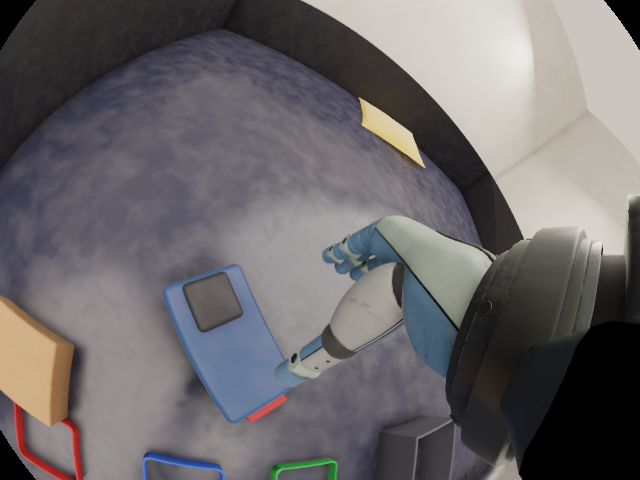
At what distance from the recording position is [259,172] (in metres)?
0.367

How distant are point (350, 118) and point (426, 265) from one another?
2.656 feet

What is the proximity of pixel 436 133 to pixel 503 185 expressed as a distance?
1.888 m

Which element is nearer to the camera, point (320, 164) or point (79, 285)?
point (79, 285)

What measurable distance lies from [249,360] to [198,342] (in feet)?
0.171

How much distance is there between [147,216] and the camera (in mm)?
226

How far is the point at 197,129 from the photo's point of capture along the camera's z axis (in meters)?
0.327

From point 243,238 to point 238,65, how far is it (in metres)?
0.589

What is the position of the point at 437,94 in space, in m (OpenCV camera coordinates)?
(1.051, -1.301, 1.515)

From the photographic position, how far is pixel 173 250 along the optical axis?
23.2cm

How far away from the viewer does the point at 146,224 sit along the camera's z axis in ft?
0.727

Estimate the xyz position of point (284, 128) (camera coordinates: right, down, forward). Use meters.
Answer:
(-0.082, -0.257, 0.469)

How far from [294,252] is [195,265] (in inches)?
5.79

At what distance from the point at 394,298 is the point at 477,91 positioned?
7.793 ft

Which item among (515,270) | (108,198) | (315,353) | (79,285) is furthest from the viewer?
(108,198)

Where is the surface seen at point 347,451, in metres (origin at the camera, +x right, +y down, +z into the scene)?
(0.040, 0.308, 0.222)

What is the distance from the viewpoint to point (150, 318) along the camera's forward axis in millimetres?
184

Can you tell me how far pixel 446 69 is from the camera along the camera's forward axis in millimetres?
1294

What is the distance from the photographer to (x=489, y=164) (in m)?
2.024

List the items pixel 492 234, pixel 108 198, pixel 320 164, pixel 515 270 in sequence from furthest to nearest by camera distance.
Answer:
1. pixel 492 234
2. pixel 320 164
3. pixel 108 198
4. pixel 515 270

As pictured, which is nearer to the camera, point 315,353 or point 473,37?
point 315,353

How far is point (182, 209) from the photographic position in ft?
0.852

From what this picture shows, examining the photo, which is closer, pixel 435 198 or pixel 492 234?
pixel 435 198
